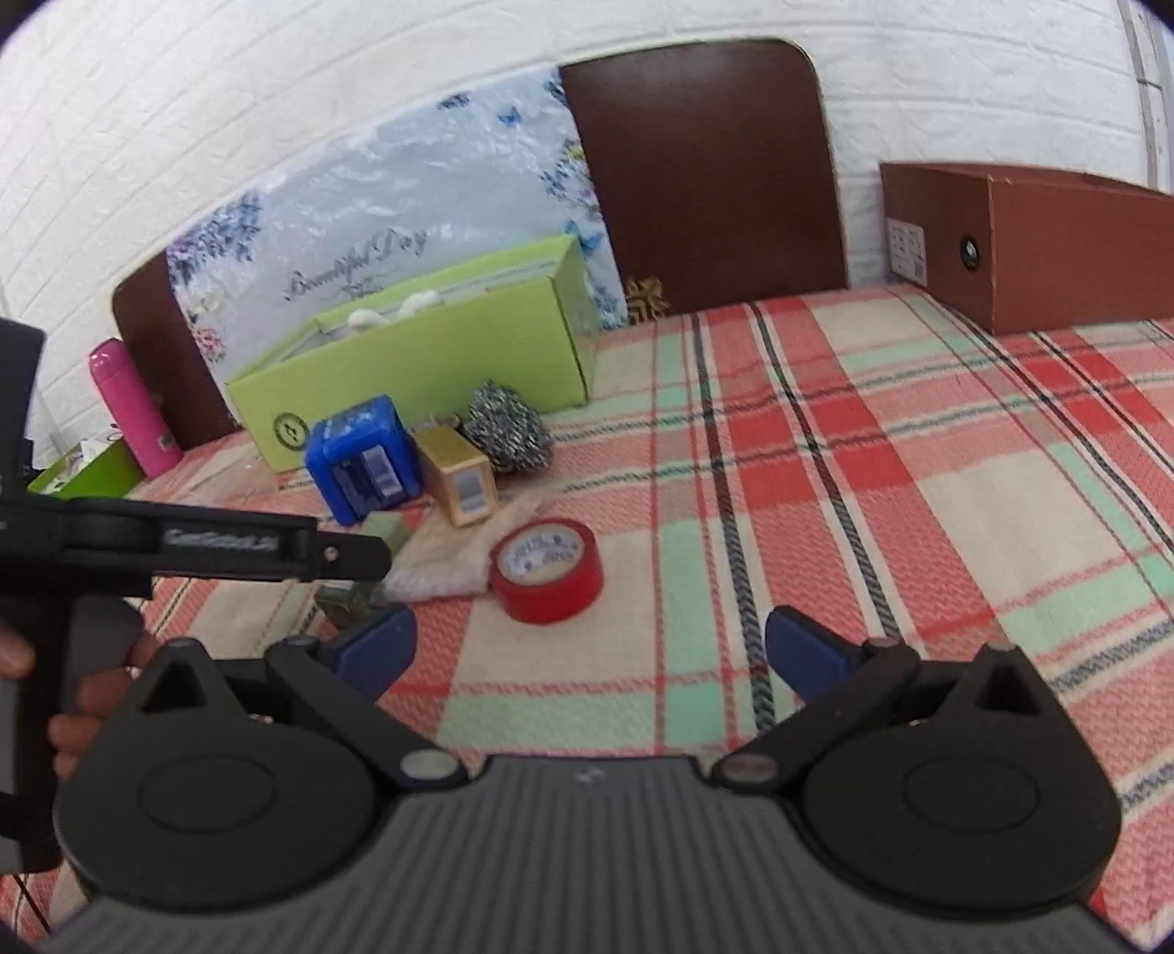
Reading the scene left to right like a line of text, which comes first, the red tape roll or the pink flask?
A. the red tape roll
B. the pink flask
B.
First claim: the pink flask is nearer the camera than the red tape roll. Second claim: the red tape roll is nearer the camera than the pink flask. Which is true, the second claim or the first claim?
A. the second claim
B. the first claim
A.
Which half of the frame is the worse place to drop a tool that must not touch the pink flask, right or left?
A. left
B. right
A.
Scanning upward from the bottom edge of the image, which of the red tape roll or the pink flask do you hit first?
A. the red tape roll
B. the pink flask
A.
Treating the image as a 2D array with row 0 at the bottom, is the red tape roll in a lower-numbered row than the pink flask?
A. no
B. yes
B.
